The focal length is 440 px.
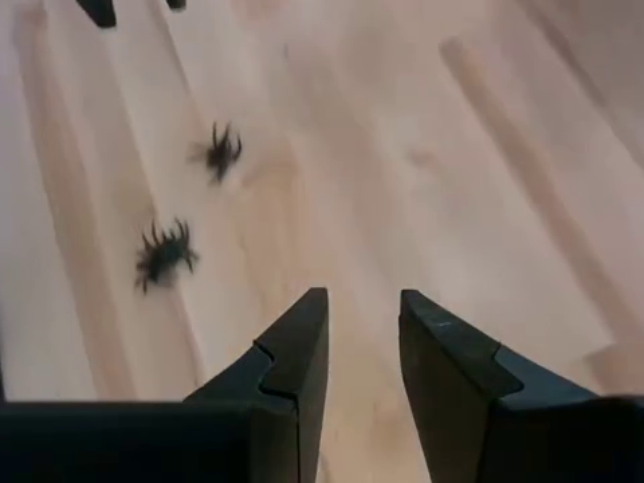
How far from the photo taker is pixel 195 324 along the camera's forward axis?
0.231m

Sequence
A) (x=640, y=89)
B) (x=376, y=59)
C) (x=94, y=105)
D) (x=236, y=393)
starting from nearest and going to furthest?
(x=236, y=393) < (x=640, y=89) < (x=376, y=59) < (x=94, y=105)

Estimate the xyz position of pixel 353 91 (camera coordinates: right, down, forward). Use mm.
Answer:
(16, -77, 224)

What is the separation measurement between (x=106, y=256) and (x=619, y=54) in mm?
281

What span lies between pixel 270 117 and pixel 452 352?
194mm

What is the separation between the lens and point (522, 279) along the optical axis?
7.06 inches

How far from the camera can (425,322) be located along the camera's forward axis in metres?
0.085

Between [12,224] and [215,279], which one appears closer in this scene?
[215,279]

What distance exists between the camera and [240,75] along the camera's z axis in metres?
0.252

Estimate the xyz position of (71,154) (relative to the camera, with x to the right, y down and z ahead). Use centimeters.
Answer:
(-16.5, -5.7, 28.9)

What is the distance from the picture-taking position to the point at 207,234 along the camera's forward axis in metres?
0.239

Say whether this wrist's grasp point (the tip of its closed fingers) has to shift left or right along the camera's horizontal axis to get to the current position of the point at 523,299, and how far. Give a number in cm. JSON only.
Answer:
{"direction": "right", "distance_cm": 7.0}

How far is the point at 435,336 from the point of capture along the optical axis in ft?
0.260

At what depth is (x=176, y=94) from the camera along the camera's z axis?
0.266 m

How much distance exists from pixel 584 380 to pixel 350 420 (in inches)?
3.78

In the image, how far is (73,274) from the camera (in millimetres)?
269

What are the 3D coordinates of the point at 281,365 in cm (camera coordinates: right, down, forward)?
(-0.6, 1.9, 6.8)

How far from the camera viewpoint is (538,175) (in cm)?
18.5

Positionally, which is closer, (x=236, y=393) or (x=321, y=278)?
(x=236, y=393)

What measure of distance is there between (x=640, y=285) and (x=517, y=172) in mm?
64

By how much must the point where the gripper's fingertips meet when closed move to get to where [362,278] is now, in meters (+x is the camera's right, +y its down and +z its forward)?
(0.007, -0.001, 0.095)

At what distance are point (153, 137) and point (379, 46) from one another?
0.143m

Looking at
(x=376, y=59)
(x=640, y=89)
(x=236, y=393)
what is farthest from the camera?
(x=376, y=59)

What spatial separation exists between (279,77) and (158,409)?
23.1cm

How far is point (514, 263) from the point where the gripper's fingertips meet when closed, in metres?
0.100

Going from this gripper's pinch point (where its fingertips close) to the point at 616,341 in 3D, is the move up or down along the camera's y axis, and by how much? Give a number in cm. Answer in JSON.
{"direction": "down", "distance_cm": 2.0}
